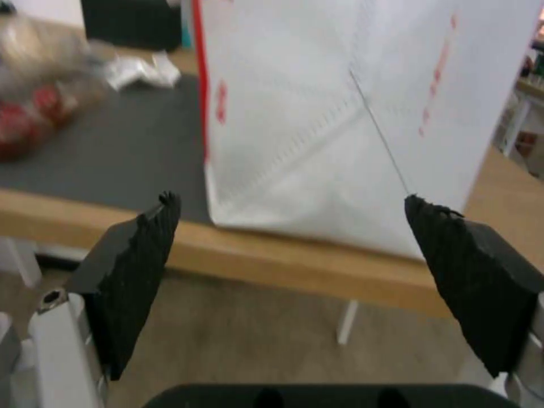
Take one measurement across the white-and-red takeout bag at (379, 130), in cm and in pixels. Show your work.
Actual size ≈ 21.4 cm
Edge pixels: (207, 130), (493, 130)
Size in pixels = 493 - 207 = 286 px
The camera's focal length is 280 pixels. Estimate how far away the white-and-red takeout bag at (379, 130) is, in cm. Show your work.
Distance = focal length × actual size / size in pixels = 280 × 21.4 / 286 = 21.0 cm
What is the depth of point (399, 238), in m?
0.231
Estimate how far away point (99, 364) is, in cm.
7.8
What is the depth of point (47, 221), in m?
0.245
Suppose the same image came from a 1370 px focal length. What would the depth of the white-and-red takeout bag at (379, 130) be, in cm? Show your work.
Distance = focal length × actual size / size in pixels = 1370 × 21.4 / 286 = 102.5 cm
